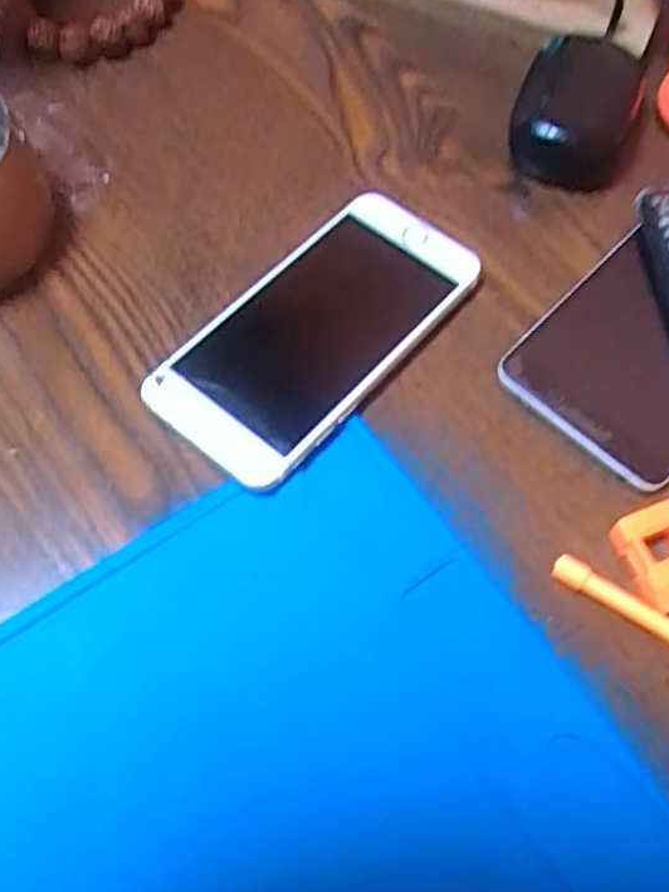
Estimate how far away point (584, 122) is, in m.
0.358
